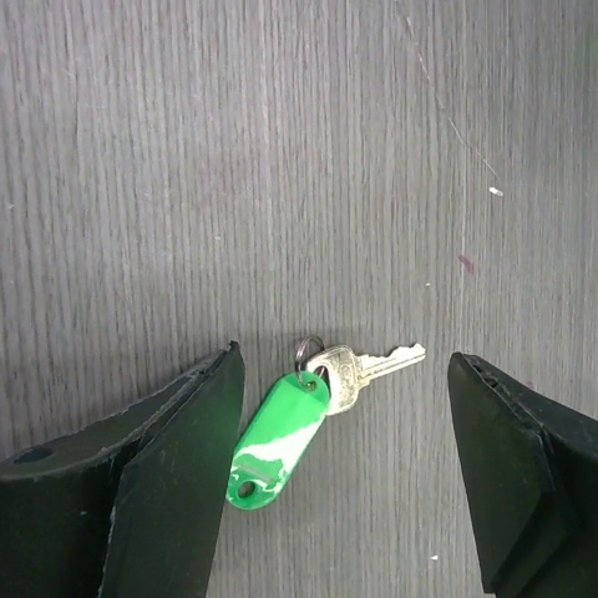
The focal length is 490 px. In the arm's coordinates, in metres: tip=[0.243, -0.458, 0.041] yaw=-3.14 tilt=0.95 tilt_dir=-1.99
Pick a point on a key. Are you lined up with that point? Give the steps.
Key: at (350, 370)
Spot straight below the gripper: (316, 352)
Gap right in the picture ~ 0.014 m
Gap up in the picture ~ -0.007 m
Picture right, in the arm's axes = (cos(yaw), sin(yaw)) = (cos(-3.14), sin(-3.14)) = (-1.000, -0.002)
Picture up, in the arm's axes = (-sin(yaw), cos(yaw)) = (0.002, -1.000)
Move = gap right * picture right + gap up * picture up = 0.014 * (-1.000, -0.002) + (-0.007) * (0.002, -1.000) = (-0.014, 0.007) m
Goal = tip + move = (0.243, -0.458) + (-0.014, 0.007) = (0.229, -0.451) m
Distance to move = sqrt((-0.014)**2 + 0.007**2) = 0.016 m
Lined up (within 0.02 m)? 0.016 < 0.02, so yes
